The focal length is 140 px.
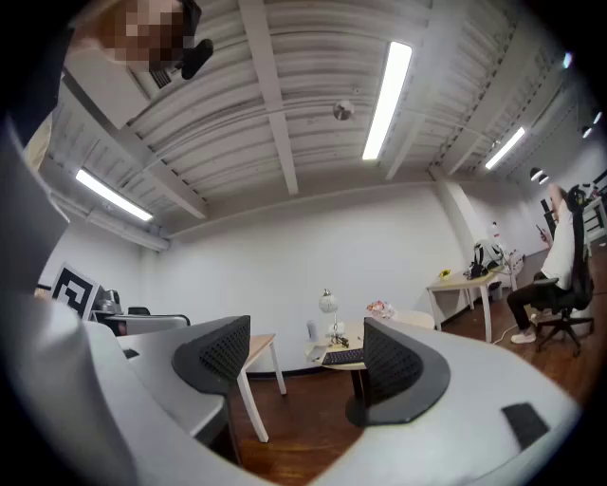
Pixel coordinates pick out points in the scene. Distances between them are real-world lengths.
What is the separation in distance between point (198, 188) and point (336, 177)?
2239 millimetres

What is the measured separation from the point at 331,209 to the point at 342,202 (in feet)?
0.732

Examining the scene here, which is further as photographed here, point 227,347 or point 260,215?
point 260,215

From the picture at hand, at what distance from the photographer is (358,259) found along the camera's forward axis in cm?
191.4

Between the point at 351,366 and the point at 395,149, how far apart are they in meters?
2.447

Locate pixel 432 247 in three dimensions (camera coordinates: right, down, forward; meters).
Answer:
(2.018, 0.063, 1.840)

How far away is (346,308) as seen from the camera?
5.734ft

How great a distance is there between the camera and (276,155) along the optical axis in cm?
175.0

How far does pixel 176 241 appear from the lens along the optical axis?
2.233 m

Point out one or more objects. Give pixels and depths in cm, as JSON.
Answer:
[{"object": "keyboard", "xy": [342, 357], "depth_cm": 62.6}]

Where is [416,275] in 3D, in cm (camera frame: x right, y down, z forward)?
(163.6, 47.5, 176.1)

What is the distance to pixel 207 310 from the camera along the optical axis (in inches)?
72.74

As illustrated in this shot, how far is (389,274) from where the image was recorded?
71.32 inches

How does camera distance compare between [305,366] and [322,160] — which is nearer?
[305,366]

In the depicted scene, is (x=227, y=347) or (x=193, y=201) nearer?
(x=227, y=347)

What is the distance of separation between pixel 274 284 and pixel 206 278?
45.83 inches

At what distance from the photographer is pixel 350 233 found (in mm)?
2031

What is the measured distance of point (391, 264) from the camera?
1.848 m
